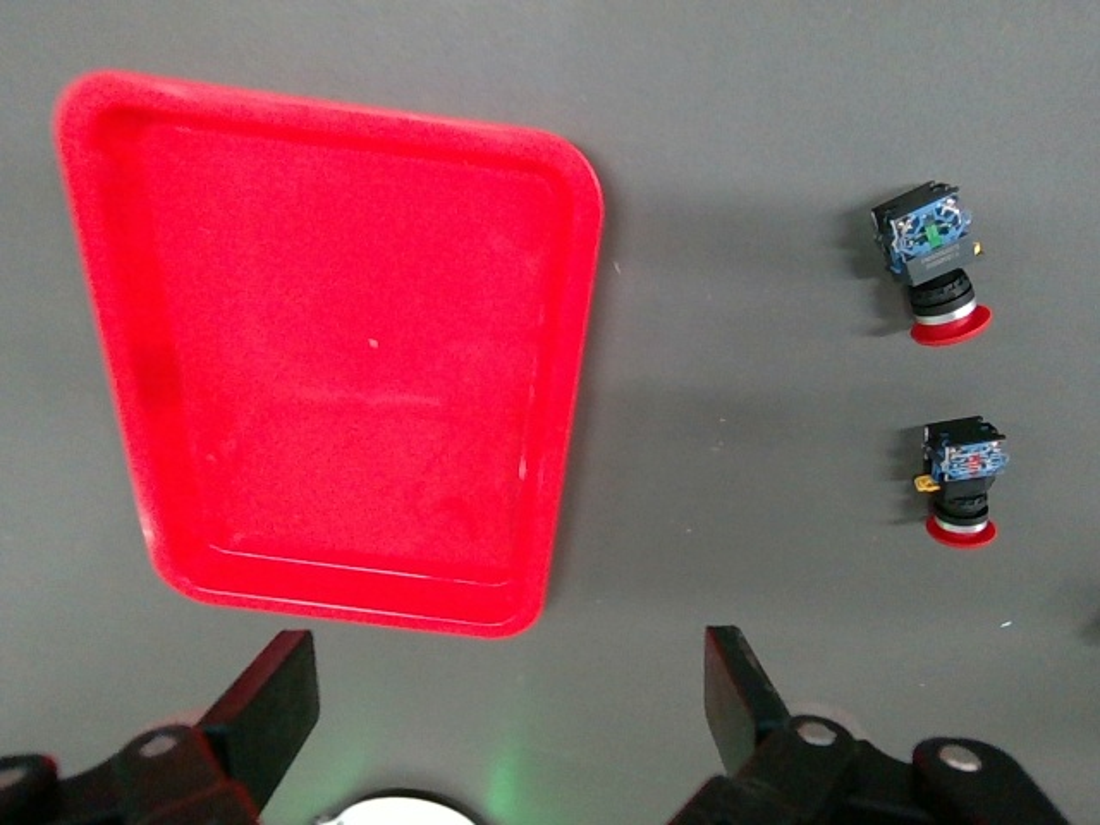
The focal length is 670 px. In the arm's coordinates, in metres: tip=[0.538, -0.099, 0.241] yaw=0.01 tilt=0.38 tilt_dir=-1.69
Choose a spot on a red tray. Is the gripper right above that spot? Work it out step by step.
Red tray: at (341, 293)
Where the gripper would land: (556, 345)
Error right in the picture ≈ -0.123 m
Error up in the picture ≈ 0.025 m
Picture right, in the arm's axes = (cos(yaw), sin(yaw)) = (cos(0.01), sin(0.01)) = (1.000, 0.010)
Picture up, in the arm's axes = (-sin(yaw), cos(yaw)) = (-0.010, 1.000)
Move = error right * picture right + error up * picture up = -0.123 * (1.000, 0.010) + 0.025 * (-0.010, 1.000) = (-0.123, 0.024) m
Goal = tip + move = (0.538, -0.099) + (-0.123, 0.024) = (0.415, -0.075) m
Length of the move = sqrt((-0.123)^2 + 0.024^2) = 0.125 m
Lined up (within 0.02 m)? 0.125 >= 0.02, so no
